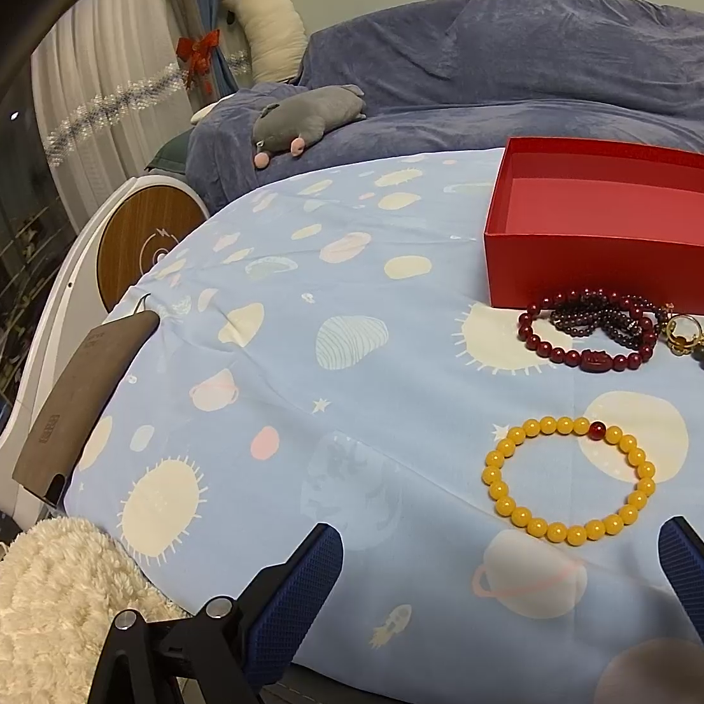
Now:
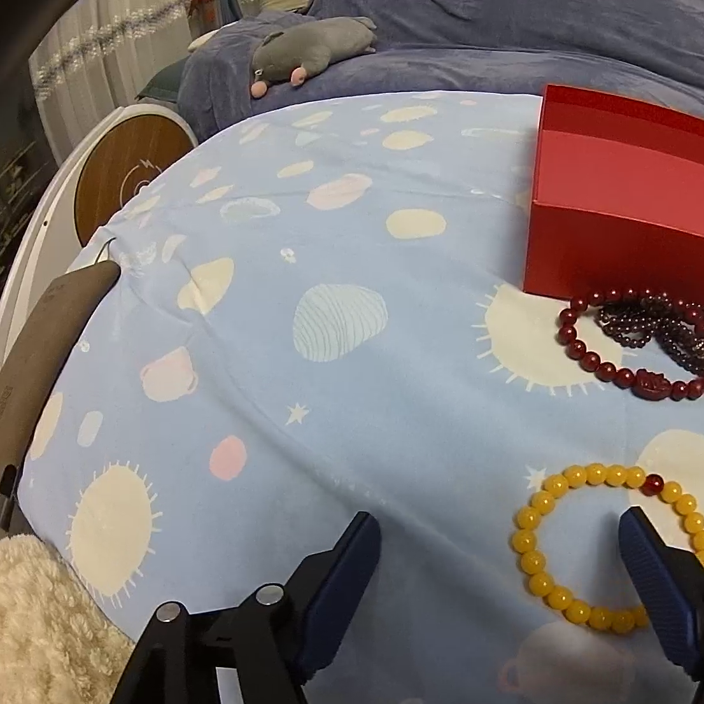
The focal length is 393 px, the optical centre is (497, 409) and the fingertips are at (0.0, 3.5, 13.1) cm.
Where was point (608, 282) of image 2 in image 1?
[559, 289]
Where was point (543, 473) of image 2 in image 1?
[506, 428]
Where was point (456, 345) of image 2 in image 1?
[439, 349]
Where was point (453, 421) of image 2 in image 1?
[437, 400]
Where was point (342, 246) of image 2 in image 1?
[350, 288]
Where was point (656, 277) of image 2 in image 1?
[602, 279]
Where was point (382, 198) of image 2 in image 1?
[380, 250]
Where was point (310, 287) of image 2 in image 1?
[327, 318]
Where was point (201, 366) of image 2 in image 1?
[243, 382]
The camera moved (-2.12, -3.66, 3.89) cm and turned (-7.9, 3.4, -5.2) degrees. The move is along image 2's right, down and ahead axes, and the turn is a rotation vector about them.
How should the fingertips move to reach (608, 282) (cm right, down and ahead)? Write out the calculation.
Match in image 1: (559, 289)
Lens distortion: too large to triangulate
Estimated depth ≈ 15.9 cm
Right of the camera ≈ 4.8 cm
Down from the camera ≈ -5.5 cm
Offset = (right, down, depth) − fingertips = (4.8, -5.5, 15.9) − (0.0, 3.5, 13.1) = (4.8, -9.0, 2.8) cm
Is that point where the fingertips would close? no
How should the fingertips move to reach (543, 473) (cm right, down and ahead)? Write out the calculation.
Match in image 1: (506, 428)
Lens distortion: small
Corrected for the turn = (506, 428) rotated by (7.9, -3.4, 5.2) degrees = (483, 373)
Shift in y = 373 − 473 = -100 px
Pixels from centre = 373 − 409 = -36 px
Depth = (focal length × move down − pixels from centre × move ahead) ÷ shift = (393 × (-3.66) − (-36) × 3.89) ÷ (-100) = (-1438.38 − (-140.04)) ÷ (-100) = -1298.34 ÷ (-100) = 13.0 cm
Right of the camera = (x − centre x) × depth ÷ focal length = (543 − 497) × 13.0 ÷ 393 = 1.5 cm
Down from the camera = (y − centre y) × depth ÷ focal length = (473 − 409) × 13.0 ÷ 393 = 2.1 cm
Offset = (right, down, depth) − fingertips = (1.5, 2.1, 13.0) − (0.0, 3.5, 13.1) = (1.5, -1.4, -0.1) cm
Is that point where the fingertips would close? maybe
